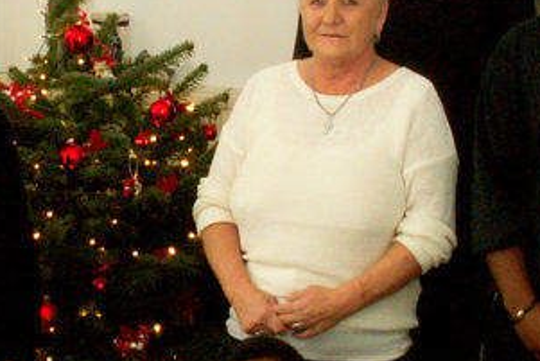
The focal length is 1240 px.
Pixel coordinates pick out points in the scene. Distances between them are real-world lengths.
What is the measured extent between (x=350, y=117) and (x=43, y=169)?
96 cm

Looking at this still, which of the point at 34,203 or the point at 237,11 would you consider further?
the point at 237,11

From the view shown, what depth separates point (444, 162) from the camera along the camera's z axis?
221 cm

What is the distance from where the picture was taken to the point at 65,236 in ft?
9.35

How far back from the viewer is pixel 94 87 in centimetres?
290

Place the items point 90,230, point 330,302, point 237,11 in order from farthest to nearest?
point 237,11 > point 90,230 > point 330,302

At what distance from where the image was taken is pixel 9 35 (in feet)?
13.5

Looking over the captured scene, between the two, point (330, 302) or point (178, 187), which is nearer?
point (330, 302)

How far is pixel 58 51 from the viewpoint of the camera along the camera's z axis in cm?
300

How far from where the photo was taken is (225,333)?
295 centimetres

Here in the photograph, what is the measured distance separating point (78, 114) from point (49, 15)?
27cm

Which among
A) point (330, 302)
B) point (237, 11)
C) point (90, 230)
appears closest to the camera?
point (330, 302)

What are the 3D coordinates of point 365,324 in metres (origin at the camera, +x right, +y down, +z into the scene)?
(0.16, 0.25, 2.18)

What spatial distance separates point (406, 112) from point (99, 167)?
0.92 meters

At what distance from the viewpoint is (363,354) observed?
2189 mm

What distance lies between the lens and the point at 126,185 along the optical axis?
2.91m

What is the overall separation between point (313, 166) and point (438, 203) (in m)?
0.23

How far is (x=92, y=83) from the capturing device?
9.52 feet

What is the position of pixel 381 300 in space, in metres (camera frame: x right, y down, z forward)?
(0.19, 0.21, 2.20)

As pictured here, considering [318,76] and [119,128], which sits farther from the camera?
[119,128]

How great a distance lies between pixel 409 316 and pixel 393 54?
0.56 m

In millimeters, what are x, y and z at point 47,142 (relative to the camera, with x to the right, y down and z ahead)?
(-524, -89, 2894)

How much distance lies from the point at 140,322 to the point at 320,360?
0.88 m
